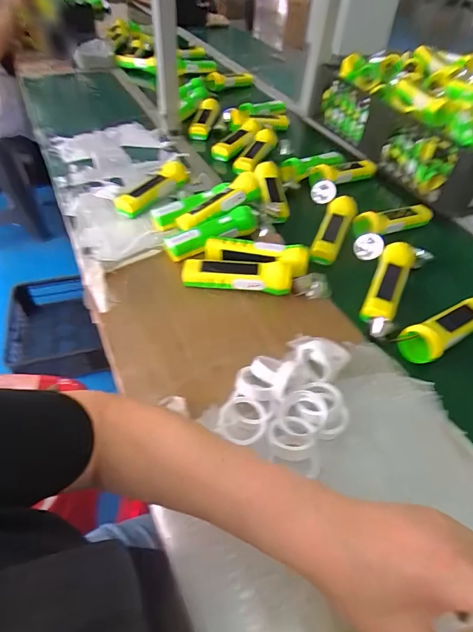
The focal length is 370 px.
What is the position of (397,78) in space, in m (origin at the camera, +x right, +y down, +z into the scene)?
(0.317, -0.466, 0.730)

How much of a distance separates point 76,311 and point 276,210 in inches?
37.79

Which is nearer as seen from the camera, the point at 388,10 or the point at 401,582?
the point at 401,582

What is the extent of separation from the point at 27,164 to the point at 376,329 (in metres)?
1.467

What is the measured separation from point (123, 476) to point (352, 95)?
839 mm

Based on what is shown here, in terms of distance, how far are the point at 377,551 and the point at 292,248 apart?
0.437 m

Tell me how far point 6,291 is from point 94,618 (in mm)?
1563

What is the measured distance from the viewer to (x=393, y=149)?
0.733 meters

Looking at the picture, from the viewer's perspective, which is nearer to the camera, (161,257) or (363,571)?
(363,571)

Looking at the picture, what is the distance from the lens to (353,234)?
2.169 feet

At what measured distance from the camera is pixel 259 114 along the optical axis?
896 millimetres

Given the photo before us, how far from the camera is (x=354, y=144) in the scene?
0.837m

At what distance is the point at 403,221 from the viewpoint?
0.648 m

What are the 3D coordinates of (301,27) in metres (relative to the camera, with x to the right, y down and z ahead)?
(0.337, -1.485, 1.919)

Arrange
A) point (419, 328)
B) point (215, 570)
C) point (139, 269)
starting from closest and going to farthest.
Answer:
point (215, 570)
point (419, 328)
point (139, 269)

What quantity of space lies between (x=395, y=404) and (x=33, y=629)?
40.3 cm

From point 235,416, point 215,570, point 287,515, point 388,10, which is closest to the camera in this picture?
point 287,515

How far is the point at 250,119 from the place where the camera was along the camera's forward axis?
0.864 meters

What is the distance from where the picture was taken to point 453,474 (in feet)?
1.283

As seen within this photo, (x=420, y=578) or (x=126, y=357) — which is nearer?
(x=420, y=578)

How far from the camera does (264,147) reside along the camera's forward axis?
31.94 inches

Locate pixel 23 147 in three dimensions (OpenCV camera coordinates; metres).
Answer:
(-0.764, -0.604, 1.335)

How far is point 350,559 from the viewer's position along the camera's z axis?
206 mm
